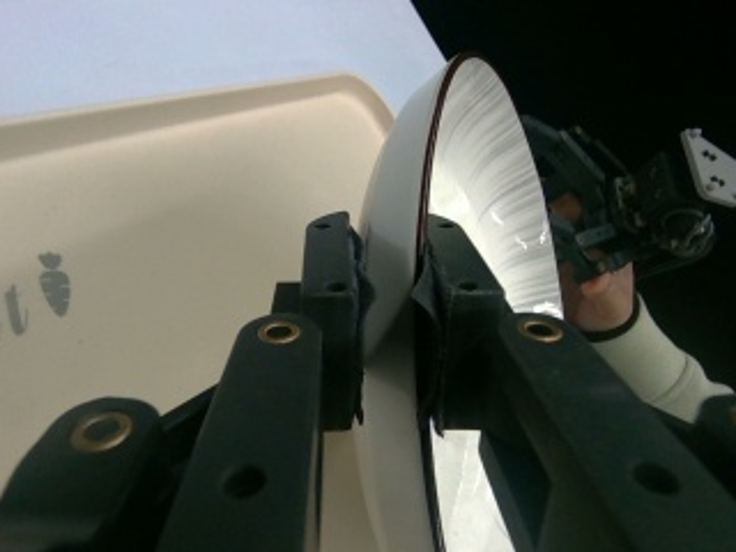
### Does the surface at (72, 371) appear deeper in the image than the tray near (143, 196)? Format: JSON
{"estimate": false}

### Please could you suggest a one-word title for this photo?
Grasp

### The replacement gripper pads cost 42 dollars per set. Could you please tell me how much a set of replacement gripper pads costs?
42 dollars

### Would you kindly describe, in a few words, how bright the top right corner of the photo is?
Very dark, almost black

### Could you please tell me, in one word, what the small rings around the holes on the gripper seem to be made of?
Metal

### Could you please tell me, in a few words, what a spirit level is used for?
Checking whether surfaces are level

### In this picture, how far from the camera is the plate near (484, 148)? Answer in millimeters. Format: JSON
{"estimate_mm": 197}

### please estimate depth for the surface at (325, 295)
Answer in millimeters. Format: JSON
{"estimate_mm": 84}

### Find the depth of the surface at (507, 263). Answer in millimeters. Format: JSON
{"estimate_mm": 215}

